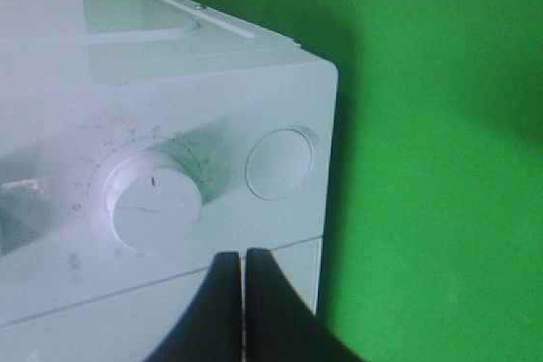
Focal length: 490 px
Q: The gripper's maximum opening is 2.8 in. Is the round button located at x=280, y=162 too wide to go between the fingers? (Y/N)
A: N
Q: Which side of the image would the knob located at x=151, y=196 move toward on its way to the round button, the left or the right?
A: right
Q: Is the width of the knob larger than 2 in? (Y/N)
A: N
